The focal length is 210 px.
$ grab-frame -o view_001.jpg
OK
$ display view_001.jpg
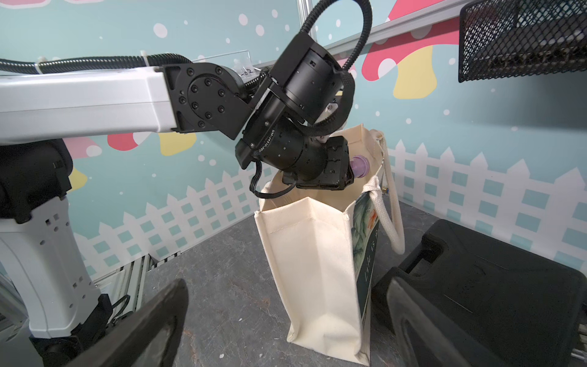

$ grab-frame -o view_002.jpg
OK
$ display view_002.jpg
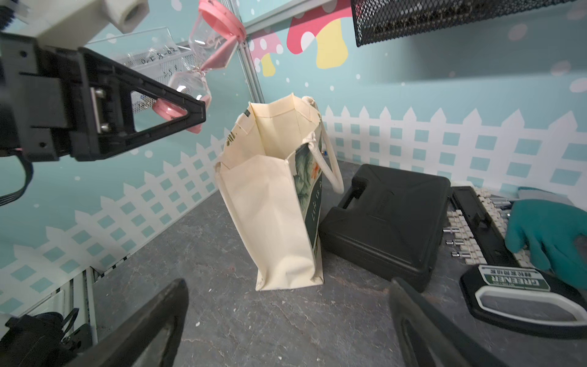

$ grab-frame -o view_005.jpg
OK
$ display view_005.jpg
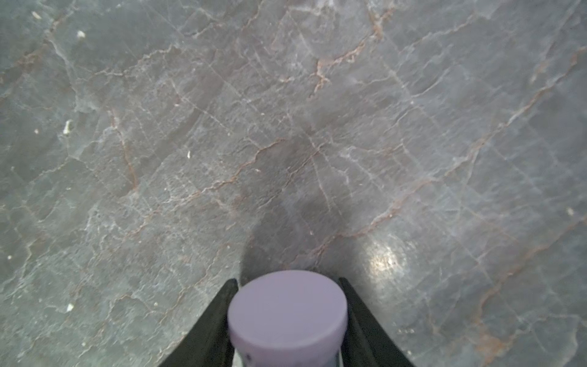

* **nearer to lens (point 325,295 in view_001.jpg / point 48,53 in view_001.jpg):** point 325,295 in view_001.jpg
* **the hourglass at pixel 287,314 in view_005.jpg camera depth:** 70 mm
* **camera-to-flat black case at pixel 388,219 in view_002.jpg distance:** 380 mm
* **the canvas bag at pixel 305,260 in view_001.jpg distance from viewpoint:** 276 mm
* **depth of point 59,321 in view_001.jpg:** 291 mm
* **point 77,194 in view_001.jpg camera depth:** 534 mm
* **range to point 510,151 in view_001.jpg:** 393 mm
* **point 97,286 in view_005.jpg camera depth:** 115 mm
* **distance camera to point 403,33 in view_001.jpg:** 483 mm
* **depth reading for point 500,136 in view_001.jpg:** 399 mm
